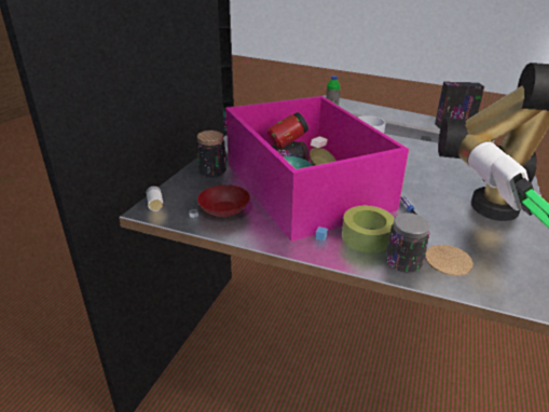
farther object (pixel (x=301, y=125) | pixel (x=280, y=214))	pixel (x=301, y=125)
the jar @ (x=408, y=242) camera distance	830 millimeters
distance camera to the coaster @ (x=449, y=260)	900 millimeters
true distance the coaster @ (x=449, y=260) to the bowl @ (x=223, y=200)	547 millimeters
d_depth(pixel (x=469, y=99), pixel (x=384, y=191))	800 millimeters
